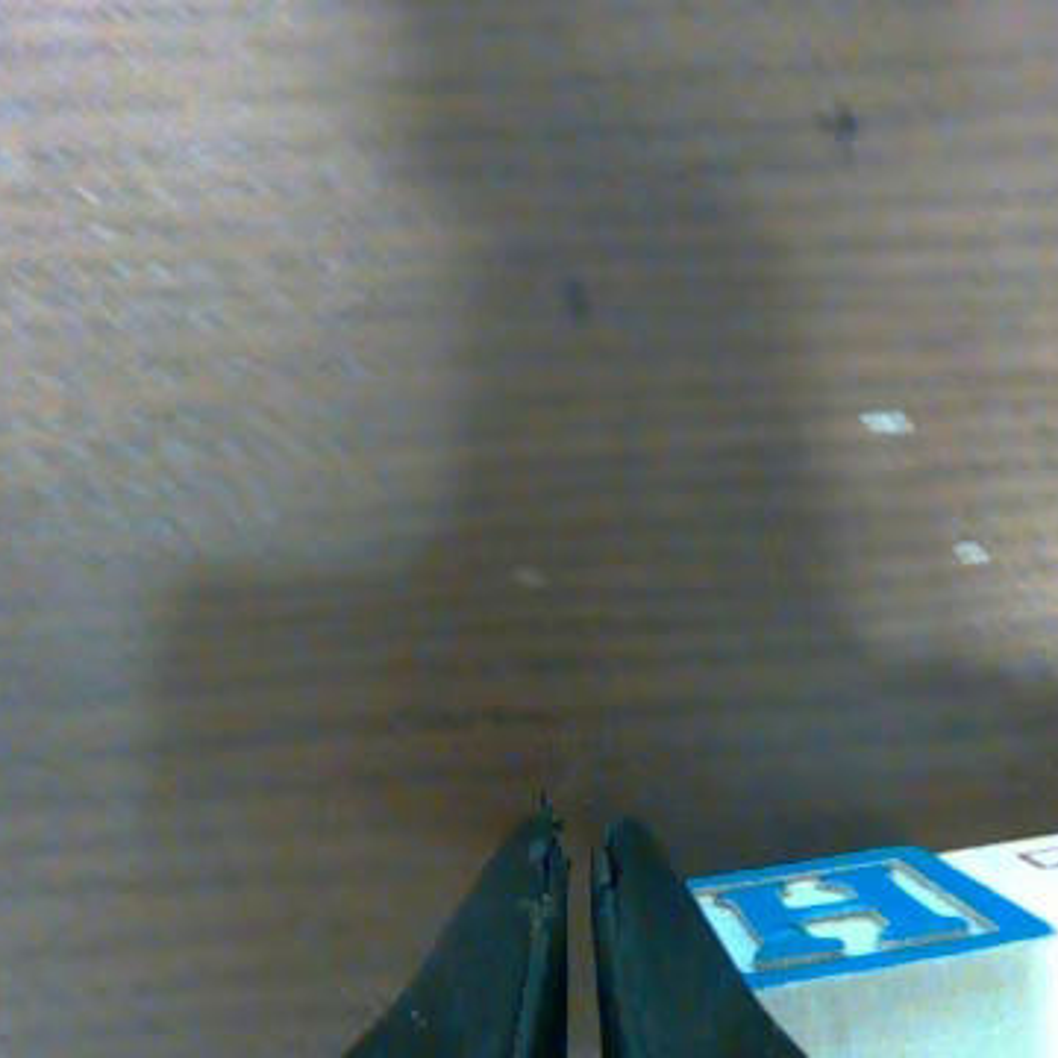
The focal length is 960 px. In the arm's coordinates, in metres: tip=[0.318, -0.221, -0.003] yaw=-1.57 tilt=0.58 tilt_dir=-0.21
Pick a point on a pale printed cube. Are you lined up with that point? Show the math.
Pale printed cube: at (900, 965)
Where the gripper would land: (561, 854)
Gap right in the picture ≈ 0.027 m
Gap up in the picture ≈ -0.004 m
Picture right, in the arm's axes = (cos(yaw), sin(yaw)) = (cos(-1.57), sin(-1.57)) = (0.001, -1.000)
Picture up, in the arm's axes = (-sin(yaw), cos(yaw)) = (1.000, 0.001)
Move = gap right × picture right + gap up × picture up = 0.027 × (0.001, -1.000) + (-0.004) × (1.000, 0.001) = (-0.004, -0.027) m
Target = tip + move = (0.318, -0.221) + (-0.004, -0.027) = (0.314, -0.248) m
Distance to move = √((-0.004)² + (-0.027)²) = 0.027 m
Lined up (within 0.02 m)? 0.027 ≥ 0.02, so no
